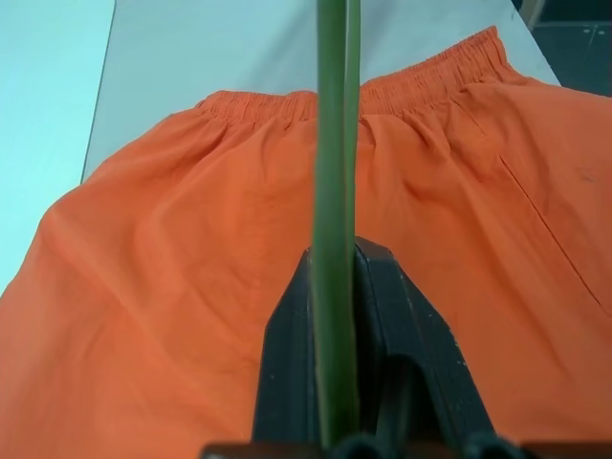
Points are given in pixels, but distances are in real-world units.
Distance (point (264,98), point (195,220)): 97 millimeters
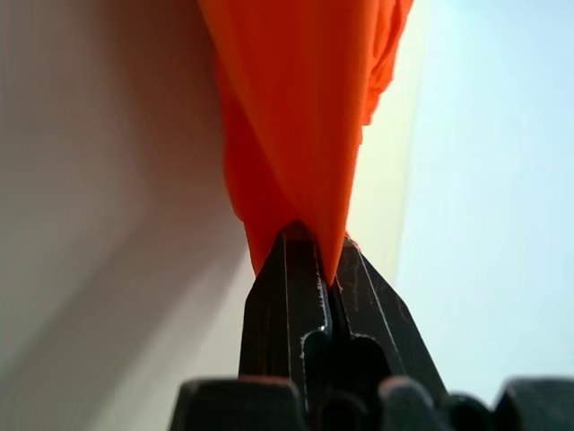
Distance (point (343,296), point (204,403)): 28 millimeters
